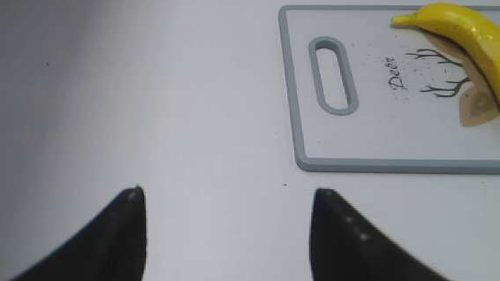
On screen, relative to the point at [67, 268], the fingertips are higher.
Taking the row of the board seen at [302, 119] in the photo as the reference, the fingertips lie below it.
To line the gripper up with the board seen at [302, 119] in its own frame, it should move 75 millimeters to the right and 86 millimeters down.
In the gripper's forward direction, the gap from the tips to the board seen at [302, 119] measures 285 millimeters.
